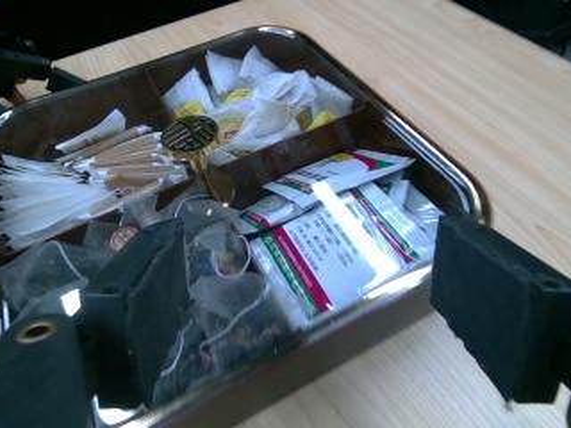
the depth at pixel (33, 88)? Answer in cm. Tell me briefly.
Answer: Its depth is about 40 cm.
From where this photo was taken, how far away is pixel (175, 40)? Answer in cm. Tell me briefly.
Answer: Approximately 44 cm.
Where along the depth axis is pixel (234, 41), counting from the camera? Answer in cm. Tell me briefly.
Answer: The camera is 32 cm from pixel (234, 41).
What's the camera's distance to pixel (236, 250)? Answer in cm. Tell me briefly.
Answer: Its depth is about 20 cm.
